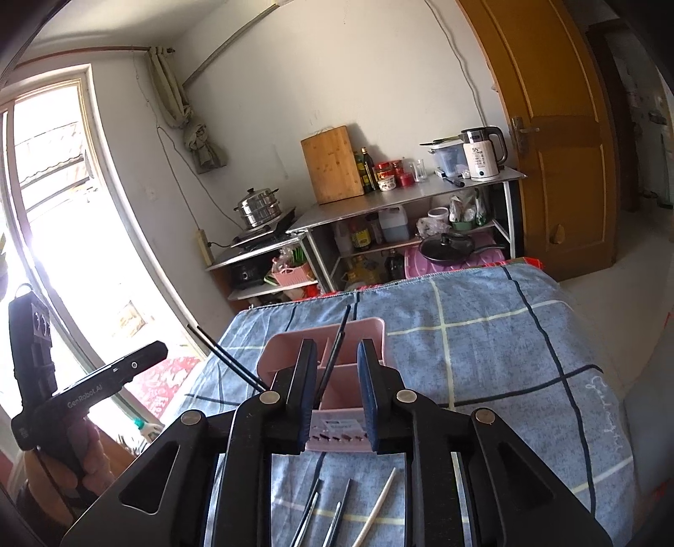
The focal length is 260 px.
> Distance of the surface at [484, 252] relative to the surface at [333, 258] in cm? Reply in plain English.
That's roughly 87.5 centimeters.
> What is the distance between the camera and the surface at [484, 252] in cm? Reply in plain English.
Approximately 119.9 centimeters.
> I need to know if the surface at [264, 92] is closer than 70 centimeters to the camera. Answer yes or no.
no
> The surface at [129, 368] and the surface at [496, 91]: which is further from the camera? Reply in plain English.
The surface at [496, 91] lies farther out.
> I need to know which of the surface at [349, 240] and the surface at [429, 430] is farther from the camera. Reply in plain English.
the surface at [349, 240]
